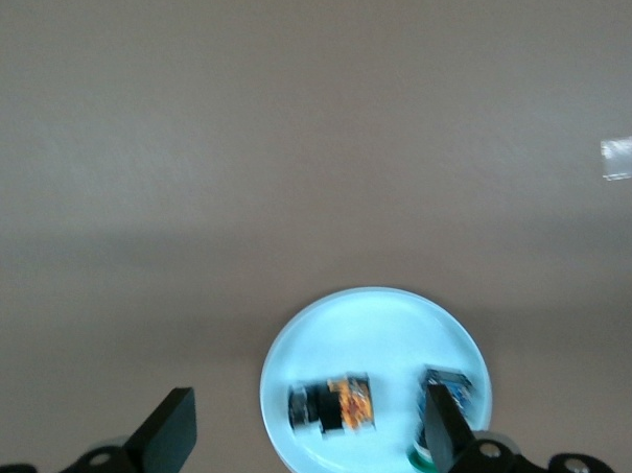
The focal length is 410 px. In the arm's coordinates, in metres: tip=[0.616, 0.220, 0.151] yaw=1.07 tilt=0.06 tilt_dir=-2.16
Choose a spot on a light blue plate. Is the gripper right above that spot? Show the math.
Light blue plate: pixel (381, 332)
Spot straight below the gripper: (336, 303)
Error right in the image: about 0.036 m
Error up in the image: about -0.028 m
Image right, in the arm's axes = (cos(yaw), sin(yaw)) = (cos(1.07), sin(1.07)) = (0.480, 0.877)
Image up, in the arm's axes = (-sin(yaw), cos(yaw)) = (-0.877, 0.480)
Move = error right * image right + error up * image up = 0.036 * (0.480, 0.877) + (-0.028) * (-0.877, 0.480) = (0.042, 0.018) m
Goal = tip + move = (0.616, 0.220) + (0.042, 0.018) = (0.658, 0.238) m
Length of the move = sqrt(0.042^2 + 0.018^2) = 0.046 m
Lined up (within 0.02 m)? 0.046 >= 0.02, so no
